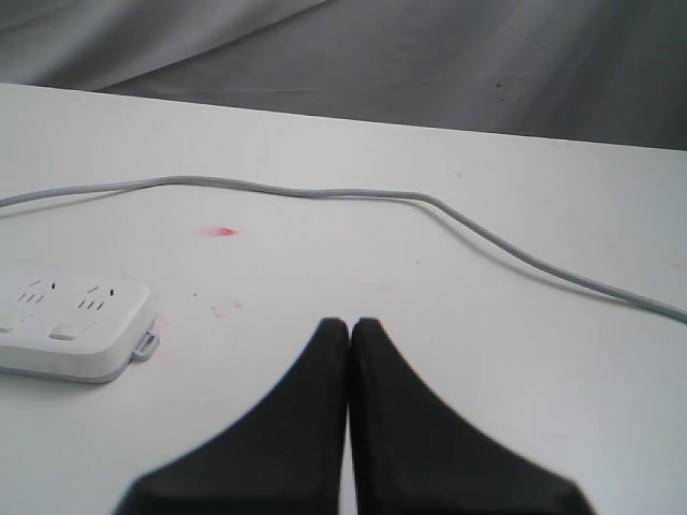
Question: Work out how far the gripper fingertips are from the power strip at 72,327.
Answer: 27.1 centimeters.

